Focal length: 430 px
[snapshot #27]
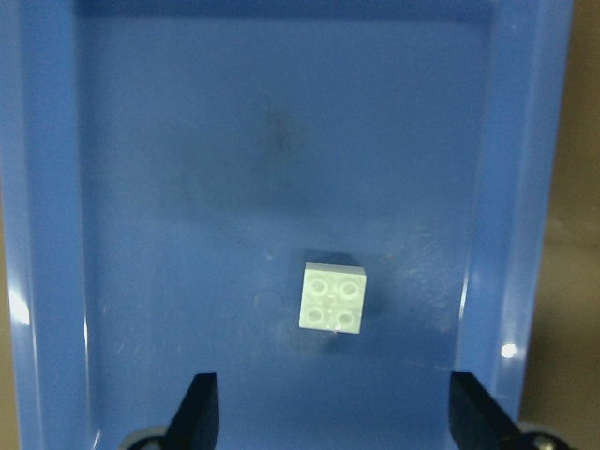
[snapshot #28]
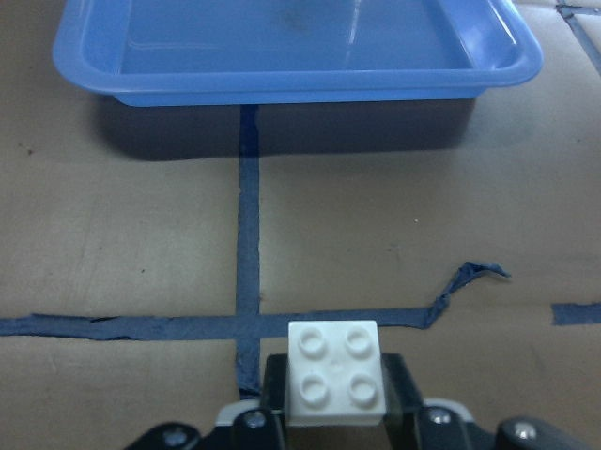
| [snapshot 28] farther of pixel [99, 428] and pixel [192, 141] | pixel [192, 141] |
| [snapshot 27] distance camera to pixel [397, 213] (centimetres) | 26.7 |
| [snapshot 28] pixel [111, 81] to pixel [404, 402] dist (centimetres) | 18.6 |
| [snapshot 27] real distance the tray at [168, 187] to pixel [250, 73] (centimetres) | 8.6 |
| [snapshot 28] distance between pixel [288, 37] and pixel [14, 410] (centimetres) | 25.0 |
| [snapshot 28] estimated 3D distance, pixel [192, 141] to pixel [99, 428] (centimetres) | 14.2 |
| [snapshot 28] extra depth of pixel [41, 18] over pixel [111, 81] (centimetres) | 7.7 |
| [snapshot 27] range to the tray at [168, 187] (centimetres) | 27.1 |
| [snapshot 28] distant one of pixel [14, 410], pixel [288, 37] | pixel [288, 37] |
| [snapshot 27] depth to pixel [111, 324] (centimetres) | 28.5 |
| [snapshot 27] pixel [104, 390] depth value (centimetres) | 29.0 |
